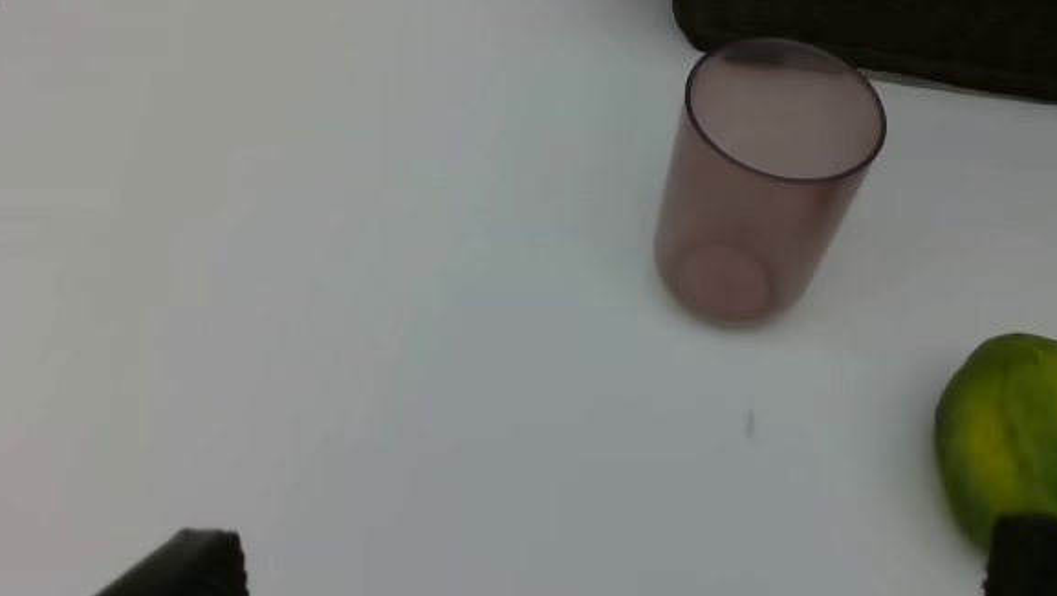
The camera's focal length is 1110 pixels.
Does the mauve cup measure wider than 120 millimetres across?
[a] Yes
[b] No
b

What is the Euclidean distance between the mauve cup at (781, 134) and the green fruit at (1032, 419)?
[a] 130 millimetres
[b] 68 millimetres
a

Can u tell how long the mauve cup is
[a] 70 millimetres
[b] 158 millimetres
[c] 105 millimetres
[d] 47 millimetres
c

